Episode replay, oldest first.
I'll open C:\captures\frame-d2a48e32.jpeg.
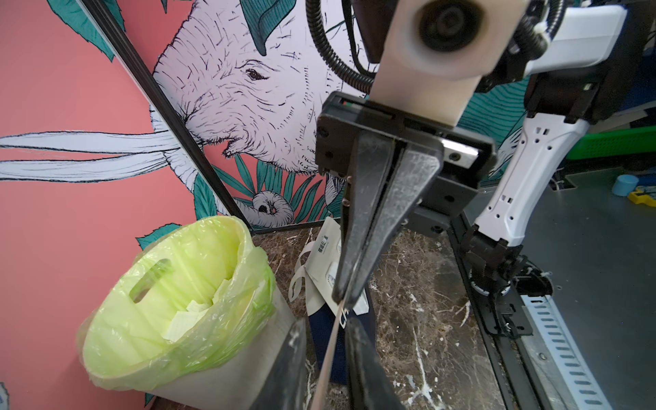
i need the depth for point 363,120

5.0in

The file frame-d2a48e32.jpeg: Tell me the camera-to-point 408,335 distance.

18.5in

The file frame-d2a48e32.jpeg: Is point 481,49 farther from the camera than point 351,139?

no

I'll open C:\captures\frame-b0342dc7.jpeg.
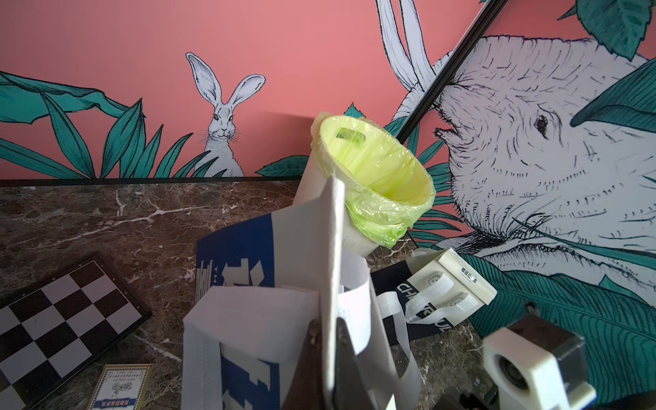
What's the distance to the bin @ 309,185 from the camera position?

18.2in

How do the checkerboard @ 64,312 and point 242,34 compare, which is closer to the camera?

the checkerboard @ 64,312

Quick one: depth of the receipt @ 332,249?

3.0in

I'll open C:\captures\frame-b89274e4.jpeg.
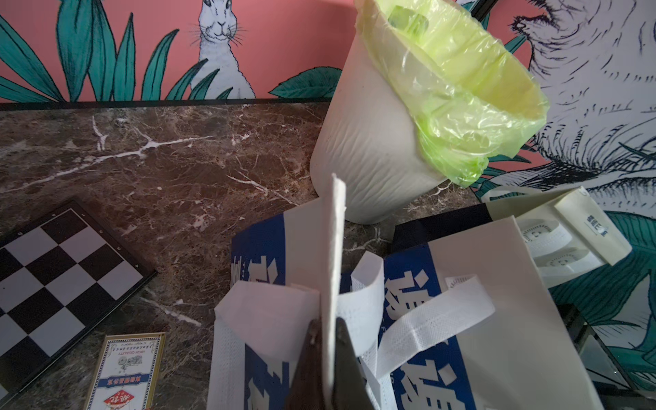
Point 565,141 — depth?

21.8in

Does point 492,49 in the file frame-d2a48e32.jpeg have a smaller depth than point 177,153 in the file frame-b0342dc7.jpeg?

yes

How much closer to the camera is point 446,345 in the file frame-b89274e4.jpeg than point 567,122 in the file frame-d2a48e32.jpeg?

4.1in

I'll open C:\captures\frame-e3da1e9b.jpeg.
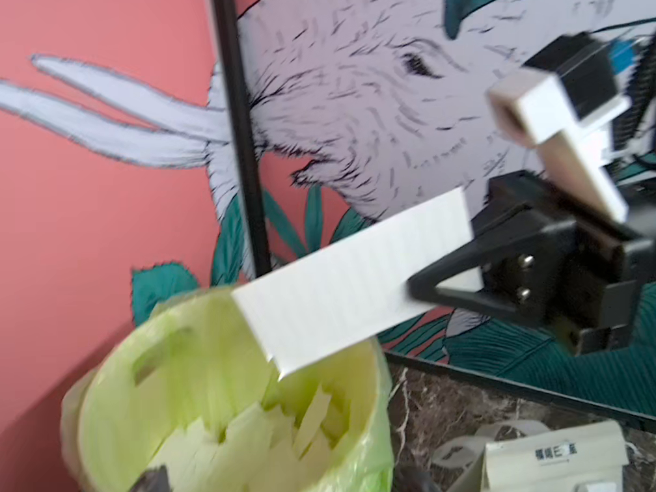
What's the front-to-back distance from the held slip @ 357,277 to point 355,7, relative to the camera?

15.2in

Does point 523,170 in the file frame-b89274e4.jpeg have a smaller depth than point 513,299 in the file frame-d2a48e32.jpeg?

no

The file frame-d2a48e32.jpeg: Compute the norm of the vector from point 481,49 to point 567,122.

15.1in

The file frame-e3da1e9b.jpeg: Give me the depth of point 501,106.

9.5in

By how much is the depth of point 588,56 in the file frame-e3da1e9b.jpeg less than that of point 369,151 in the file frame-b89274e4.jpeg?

4.1in

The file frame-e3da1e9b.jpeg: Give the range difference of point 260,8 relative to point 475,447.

12.5in

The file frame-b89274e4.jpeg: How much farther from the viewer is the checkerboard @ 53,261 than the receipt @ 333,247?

7.5in

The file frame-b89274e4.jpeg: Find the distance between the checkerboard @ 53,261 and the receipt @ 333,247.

14.6in

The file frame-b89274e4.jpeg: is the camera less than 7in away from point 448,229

no

